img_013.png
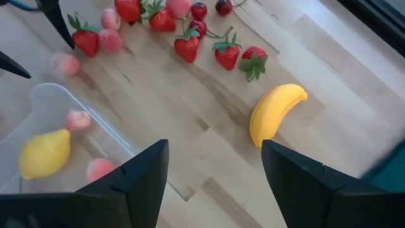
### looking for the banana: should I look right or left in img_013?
right

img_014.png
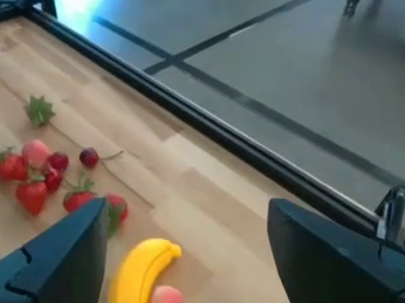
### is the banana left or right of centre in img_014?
left

